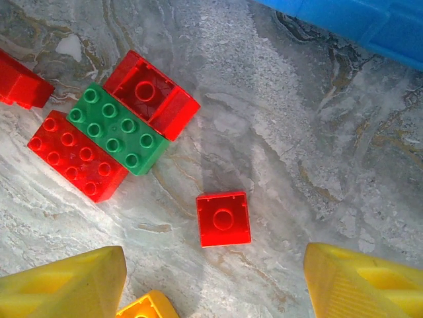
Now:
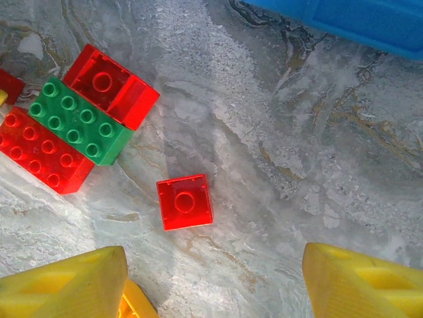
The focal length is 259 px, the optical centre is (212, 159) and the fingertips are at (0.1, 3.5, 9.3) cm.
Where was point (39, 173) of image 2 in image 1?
[76, 180]
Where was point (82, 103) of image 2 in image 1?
[123, 111]
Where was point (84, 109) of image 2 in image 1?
[125, 118]
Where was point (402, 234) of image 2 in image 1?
out of view
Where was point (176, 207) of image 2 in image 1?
[214, 223]
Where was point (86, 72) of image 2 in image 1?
[129, 80]
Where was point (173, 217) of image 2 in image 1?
[210, 234]
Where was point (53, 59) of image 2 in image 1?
[91, 62]
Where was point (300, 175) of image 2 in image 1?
[338, 197]
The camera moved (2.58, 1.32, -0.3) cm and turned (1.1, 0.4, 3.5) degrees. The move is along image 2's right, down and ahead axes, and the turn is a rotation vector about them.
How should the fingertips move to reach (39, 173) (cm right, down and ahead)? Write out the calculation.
In image 1: (76, 180)
Lens distortion: small
Corrected for the turn = (76, 180) rotated by (-1.1, -0.4, -3.5) degrees = (75, 193)
Shift in x = 75 - 39 = 36 px
Pixels from centre = 75 - 212 = -137 px
Depth = (focal length * move right - pixels from centre * move ahead) / shift = (259 * 2.58 - (-137) * (-0.3)) / 36 = (668.22 - 41.1) / 36 = 627.12 / 36 = 17.4 cm
Right of the camera ~ -11.8 cm
Down from the camera ~ 0.9 cm
From the fingertips = (right, down, depth) - fingertips = (-11.8, 0.9, 17.4) - (0.1, 3.5, 9.3) = (-11.9, -2.6, 8.1) cm
Between the fingers? no
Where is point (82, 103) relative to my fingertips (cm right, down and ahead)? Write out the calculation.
In image 1: (123, 111)
Lens distortion: small
Corrected for the turn = (123, 111) rotated by (-1.1, -0.4, -3.5) degrees = (119, 122)
Shift in x = 119 - 82 = 37 px
Pixels from centre = 119 - 212 = -93 px
Depth = (focal length * move right - pixels from centre * move ahead) / shift = (259 * 2.58 - (-93) * (-0.3)) / 37 = (668.22 - 27.9) / 37 = 640.32 / 37 = 17.3 cm
Right of the camera = (x - centre x) * depth / focal length = (82 - 212) * 17.3 / 259 = -8.7 cm
Down from the camera = (y - centre y) * depth / focal length = (103 - 159) * 17.3 / 259 = -3.7 cm
From the fingertips = (right, down, depth) - fingertips = (-8.7, -3.7, 17.3) - (0.1, 3.5, 9.3) = (-8.8, -7.2, 8.0) cm
Between the fingers? no
